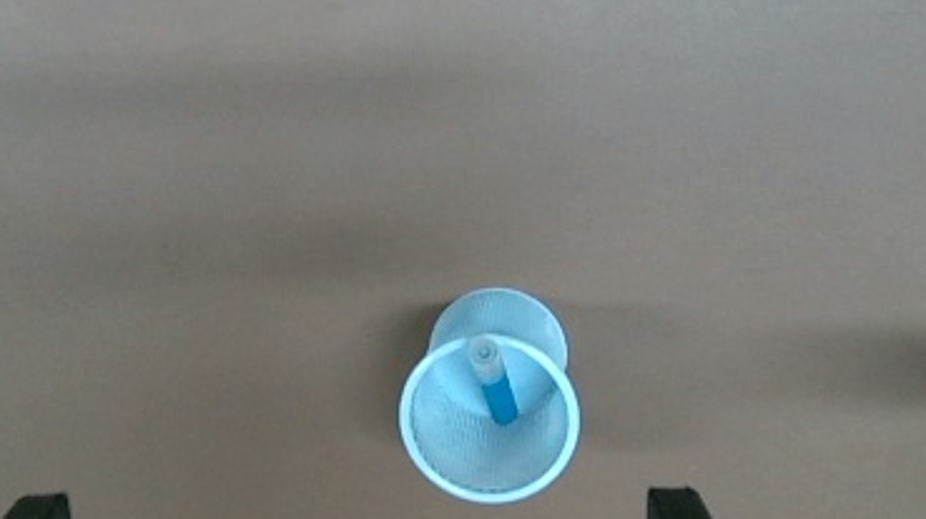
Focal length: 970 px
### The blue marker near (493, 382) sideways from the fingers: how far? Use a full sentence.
Measured left/right from the fingertips, the blue marker near (493, 382) sits 5.4 centimetres to the right.

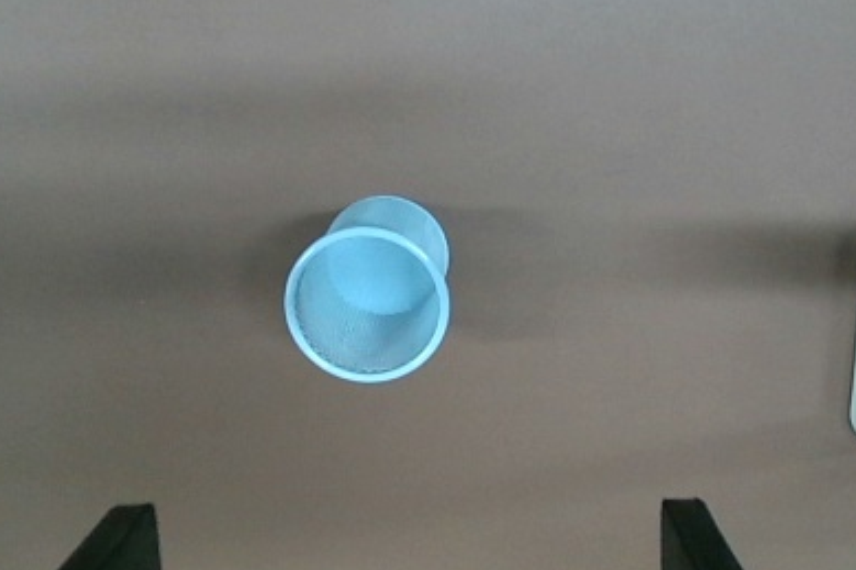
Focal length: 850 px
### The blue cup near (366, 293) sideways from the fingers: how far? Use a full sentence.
Measured left/right from the fingertips, the blue cup near (366, 293) sits 5.1 centimetres to the left.

